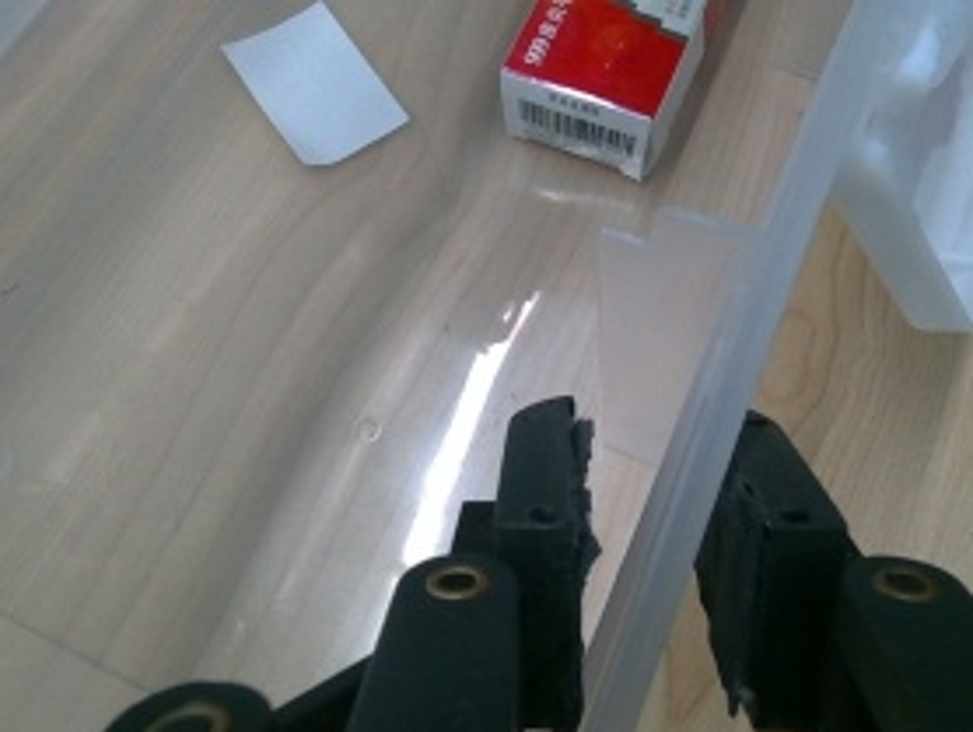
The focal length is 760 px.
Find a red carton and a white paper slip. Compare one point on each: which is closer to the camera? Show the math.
Red carton: pixel (600, 71), depth ~ 18.7 cm
White paper slip: pixel (327, 99), depth ~ 21.4 cm
Comparison: 18.7 < 21.4
Closer: red carton
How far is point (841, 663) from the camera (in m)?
0.073
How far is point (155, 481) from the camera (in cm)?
17.9
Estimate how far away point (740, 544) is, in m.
0.080
